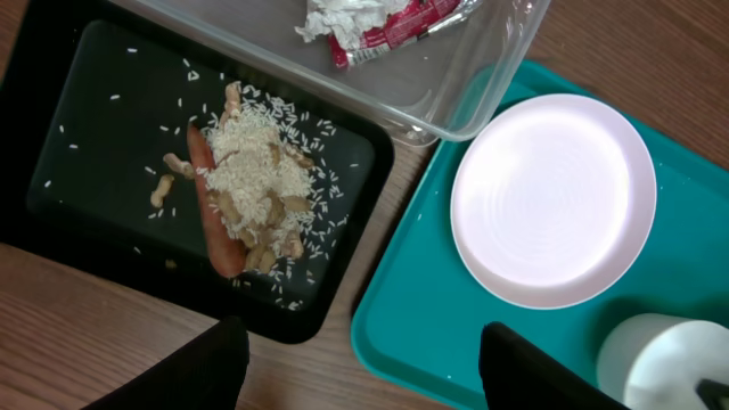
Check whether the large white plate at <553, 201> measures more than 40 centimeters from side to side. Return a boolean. False
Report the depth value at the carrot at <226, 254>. Approximately 29.2 centimeters.
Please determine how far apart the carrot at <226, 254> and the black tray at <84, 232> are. Approximately 12.4 centimeters.
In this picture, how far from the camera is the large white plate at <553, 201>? Approximately 33.4 centimeters.
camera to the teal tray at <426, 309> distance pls Approximately 34.1 centimeters.
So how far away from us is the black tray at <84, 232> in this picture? Approximately 30.4 centimeters.
